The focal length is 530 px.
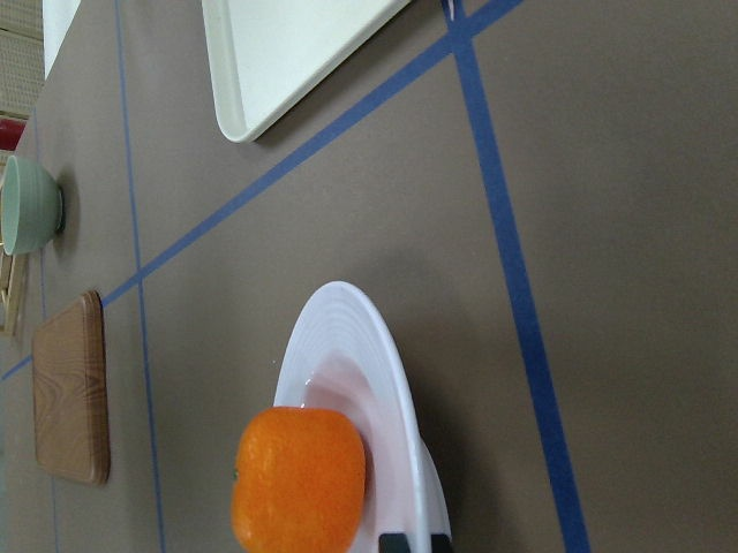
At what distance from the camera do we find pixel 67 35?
728mm

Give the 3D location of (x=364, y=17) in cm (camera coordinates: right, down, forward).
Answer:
(-0.3, -13.2, 27.4)

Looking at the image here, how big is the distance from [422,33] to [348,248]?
0.111 metres

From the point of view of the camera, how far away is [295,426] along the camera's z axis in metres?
0.208

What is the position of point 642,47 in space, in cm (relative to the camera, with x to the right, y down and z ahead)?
(9.0, -7.5, 17.6)

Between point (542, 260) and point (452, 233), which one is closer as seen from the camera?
point (542, 260)

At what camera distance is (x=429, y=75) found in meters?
0.245

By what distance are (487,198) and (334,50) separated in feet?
0.391

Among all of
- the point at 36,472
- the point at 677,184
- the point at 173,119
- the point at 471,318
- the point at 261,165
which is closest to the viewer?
the point at 677,184

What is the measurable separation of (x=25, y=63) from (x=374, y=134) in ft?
6.445

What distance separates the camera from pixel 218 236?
0.397 meters

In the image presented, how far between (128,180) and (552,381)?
485mm

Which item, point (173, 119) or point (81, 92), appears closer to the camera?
point (173, 119)

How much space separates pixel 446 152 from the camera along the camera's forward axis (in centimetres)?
23.7

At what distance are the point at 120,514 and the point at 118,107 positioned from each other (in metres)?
0.428

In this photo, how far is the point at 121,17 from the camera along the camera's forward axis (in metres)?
0.564

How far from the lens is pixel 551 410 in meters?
0.198

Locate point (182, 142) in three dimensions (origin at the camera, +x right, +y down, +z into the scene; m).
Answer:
(-0.157, -0.111, 0.445)

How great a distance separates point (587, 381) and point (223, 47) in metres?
0.331

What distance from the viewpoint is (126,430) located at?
54.1cm

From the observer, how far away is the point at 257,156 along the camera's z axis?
357mm

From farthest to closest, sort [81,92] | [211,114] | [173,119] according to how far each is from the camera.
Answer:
[81,92], [173,119], [211,114]

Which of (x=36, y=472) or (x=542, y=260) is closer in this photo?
(x=542, y=260)
